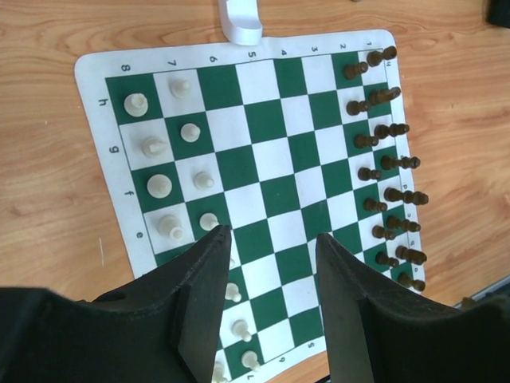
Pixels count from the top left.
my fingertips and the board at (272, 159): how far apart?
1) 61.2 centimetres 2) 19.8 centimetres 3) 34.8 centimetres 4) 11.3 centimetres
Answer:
2
